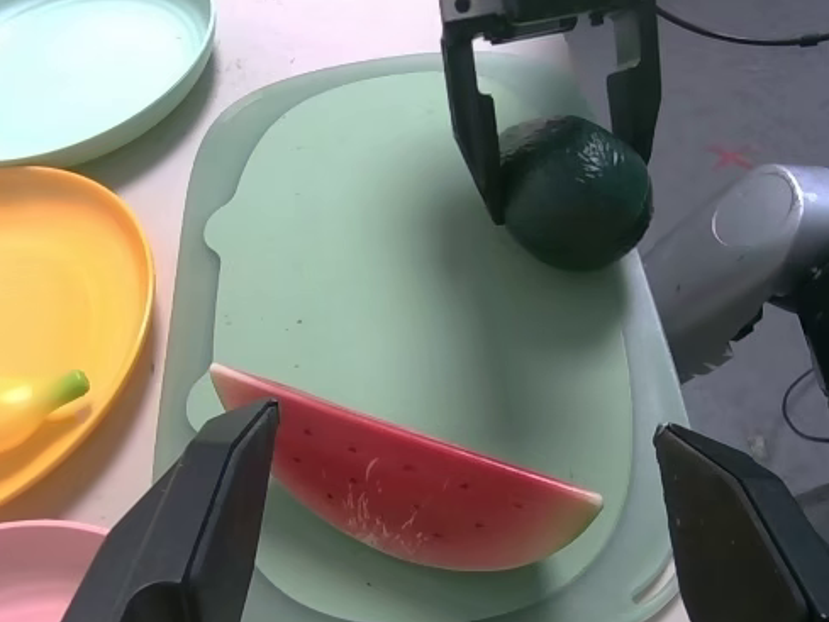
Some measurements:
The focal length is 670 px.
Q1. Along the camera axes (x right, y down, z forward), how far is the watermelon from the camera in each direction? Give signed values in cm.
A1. (0.6, 2.8, 18.4)

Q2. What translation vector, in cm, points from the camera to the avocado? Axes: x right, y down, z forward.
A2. (6.4, -8.1, 25.4)

